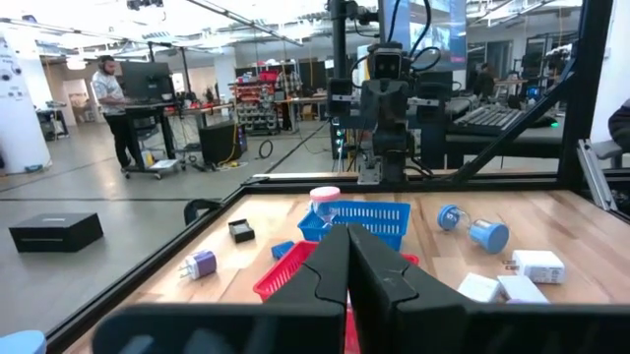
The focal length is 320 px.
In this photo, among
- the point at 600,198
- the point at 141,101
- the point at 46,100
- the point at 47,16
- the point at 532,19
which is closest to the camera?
the point at 600,198

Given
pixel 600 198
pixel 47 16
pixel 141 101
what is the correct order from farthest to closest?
pixel 47 16 > pixel 141 101 > pixel 600 198

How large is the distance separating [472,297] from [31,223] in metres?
3.30

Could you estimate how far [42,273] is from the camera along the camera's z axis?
2.13m

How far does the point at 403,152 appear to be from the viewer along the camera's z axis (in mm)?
712

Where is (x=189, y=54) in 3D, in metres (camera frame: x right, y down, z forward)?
(-1.998, -1.952, 4.929)

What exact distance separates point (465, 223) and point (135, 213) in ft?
10.69

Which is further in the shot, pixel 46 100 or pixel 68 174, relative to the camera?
pixel 46 100

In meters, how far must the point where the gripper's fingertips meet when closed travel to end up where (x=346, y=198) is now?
0.61

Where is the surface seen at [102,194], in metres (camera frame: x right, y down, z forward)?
(-2.533, 0.168, 3.720)

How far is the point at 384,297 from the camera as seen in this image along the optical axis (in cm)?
6.4

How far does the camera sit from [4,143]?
451.4 centimetres

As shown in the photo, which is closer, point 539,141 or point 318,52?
point 539,141

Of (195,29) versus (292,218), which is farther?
(195,29)

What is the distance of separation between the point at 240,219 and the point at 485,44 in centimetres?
468.9

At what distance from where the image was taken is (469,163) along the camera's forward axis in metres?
0.70

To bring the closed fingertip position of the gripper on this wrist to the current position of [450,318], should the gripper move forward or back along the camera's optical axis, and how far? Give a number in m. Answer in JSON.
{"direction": "back", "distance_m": 0.069}

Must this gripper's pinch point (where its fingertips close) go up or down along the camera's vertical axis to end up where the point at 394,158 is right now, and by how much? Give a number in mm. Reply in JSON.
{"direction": "up", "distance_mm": 67}

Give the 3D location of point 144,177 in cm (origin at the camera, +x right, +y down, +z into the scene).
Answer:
(-236.0, -3.3, 430.7)

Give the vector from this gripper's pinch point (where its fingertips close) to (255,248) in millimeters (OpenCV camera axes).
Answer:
(-113, 94, 417)

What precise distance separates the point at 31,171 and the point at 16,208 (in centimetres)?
189.3

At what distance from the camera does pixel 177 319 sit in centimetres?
3.4

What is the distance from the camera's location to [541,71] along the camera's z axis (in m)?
4.22

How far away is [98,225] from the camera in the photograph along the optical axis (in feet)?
8.62

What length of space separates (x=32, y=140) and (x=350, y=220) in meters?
6.10

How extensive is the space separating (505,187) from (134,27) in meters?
5.66

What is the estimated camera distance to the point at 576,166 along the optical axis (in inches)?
25.15
